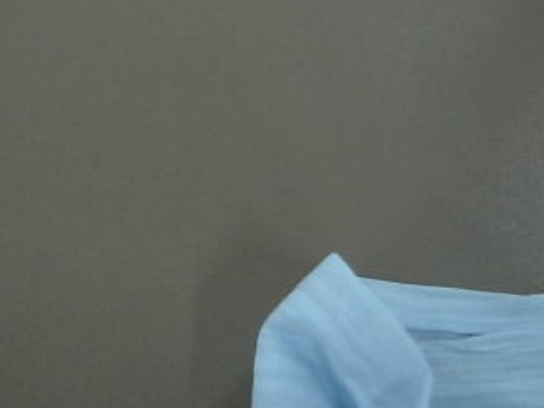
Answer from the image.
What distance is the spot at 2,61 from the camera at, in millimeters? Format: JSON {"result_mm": 254}
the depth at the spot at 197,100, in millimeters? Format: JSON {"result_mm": 248}
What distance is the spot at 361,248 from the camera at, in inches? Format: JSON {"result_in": 9.0}
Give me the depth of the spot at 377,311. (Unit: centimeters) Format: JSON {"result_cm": 20.5}
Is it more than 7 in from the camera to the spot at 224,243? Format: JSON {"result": true}
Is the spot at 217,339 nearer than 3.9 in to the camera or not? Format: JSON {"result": false}
